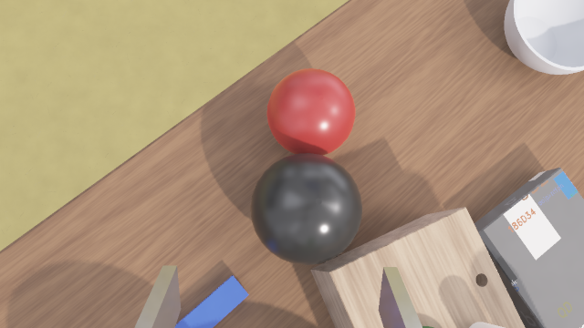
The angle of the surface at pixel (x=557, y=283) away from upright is 90°.
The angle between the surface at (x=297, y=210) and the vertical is 68°.
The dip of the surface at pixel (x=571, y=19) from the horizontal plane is 54°.
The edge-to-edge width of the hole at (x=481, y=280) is 0.8 centimeters.
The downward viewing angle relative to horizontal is 75°.
